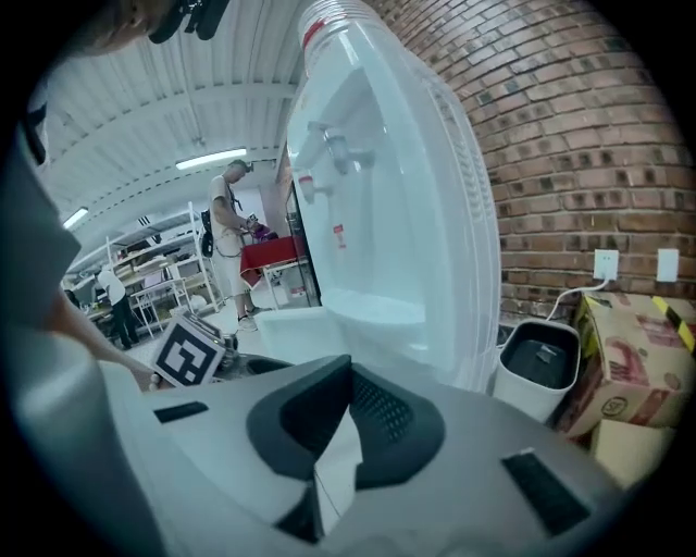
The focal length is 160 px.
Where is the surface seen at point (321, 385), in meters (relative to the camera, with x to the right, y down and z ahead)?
(-0.014, 0.055, 0.073)

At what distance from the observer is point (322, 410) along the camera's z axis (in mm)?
72

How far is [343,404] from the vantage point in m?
0.090

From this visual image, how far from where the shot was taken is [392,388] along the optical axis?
69 millimetres

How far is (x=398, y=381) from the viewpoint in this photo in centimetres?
7.6

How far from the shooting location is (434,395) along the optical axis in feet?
0.198

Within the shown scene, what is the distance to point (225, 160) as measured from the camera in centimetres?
221.0

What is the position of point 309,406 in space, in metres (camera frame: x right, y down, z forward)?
(-0.019, 0.061, 0.064)

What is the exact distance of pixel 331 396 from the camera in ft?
0.259

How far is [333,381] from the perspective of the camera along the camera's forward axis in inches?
3.19

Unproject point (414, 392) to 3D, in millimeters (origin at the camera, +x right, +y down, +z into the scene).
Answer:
(31, 54, 65)

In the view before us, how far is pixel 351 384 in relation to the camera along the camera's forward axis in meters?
0.094
